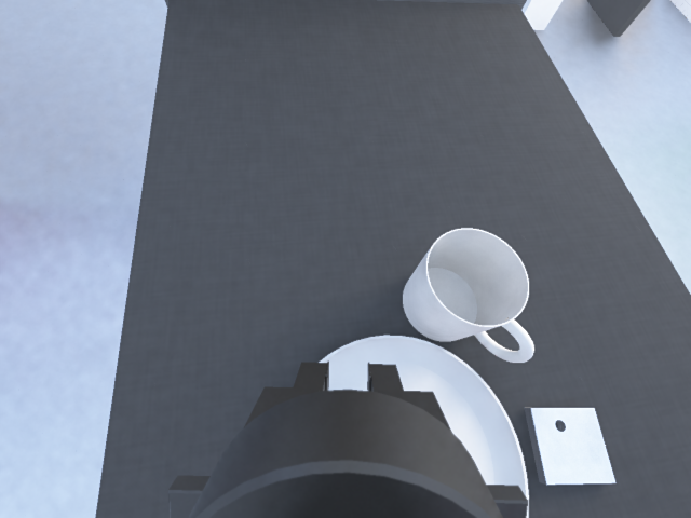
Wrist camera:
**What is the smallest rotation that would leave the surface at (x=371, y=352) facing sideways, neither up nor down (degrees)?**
69 degrees.

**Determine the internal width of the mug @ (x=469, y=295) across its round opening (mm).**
83 millimetres.

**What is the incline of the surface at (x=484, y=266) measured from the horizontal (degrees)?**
88 degrees.

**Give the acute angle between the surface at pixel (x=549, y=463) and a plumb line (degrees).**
88 degrees.

